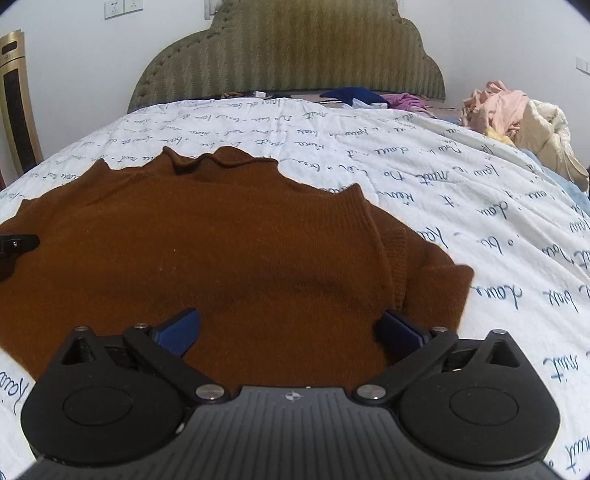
The distance from the camera to the spot at (521,180) exceeds that to the spot at (170,374) by 0.222 metres.
Relative to the spot at (225,329), the spot at (364,90) is further back by 0.822 metres.
In the depth comparison of the spot at (481,263) and the spot at (274,366), the closer one is the spot at (274,366).
The scene depth at the spot at (289,254) is 0.172 metres.
The spot at (289,254) and the spot at (481,263) sit about 0.156 metres from each other.
